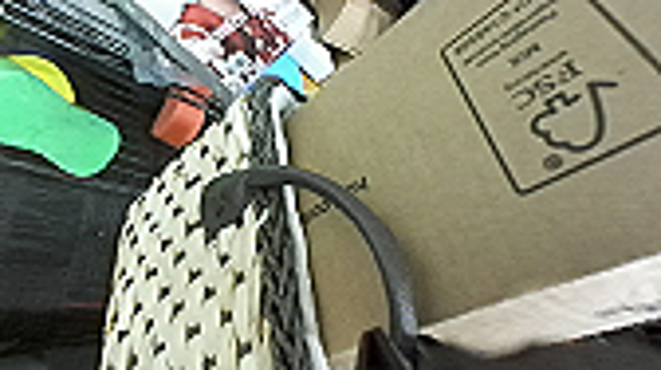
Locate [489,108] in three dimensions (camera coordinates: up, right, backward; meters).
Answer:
(0.035, 0.067, -0.143)

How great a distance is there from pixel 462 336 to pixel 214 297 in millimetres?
118

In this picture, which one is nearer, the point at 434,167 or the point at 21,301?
the point at 434,167

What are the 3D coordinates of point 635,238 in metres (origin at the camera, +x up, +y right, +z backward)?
(-0.013, 0.092, -0.104)

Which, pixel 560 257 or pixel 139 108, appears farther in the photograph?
pixel 139 108

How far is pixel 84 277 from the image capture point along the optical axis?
0.316m

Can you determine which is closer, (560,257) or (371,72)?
(560,257)

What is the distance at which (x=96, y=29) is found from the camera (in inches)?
14.45

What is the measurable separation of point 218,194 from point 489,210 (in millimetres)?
139

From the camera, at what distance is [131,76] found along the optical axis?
1.271 feet

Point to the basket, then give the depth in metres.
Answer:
(186, 285), 0.199 metres

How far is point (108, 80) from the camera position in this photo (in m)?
0.368

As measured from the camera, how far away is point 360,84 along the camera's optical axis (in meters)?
0.196

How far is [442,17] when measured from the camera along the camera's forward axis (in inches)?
6.71

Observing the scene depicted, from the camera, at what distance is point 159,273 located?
221mm

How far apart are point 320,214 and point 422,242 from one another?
2.16 inches

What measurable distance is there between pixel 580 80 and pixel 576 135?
0.021 m

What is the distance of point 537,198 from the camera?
123 mm

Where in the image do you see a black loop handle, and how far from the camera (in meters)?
(336, 198), 0.151 meters
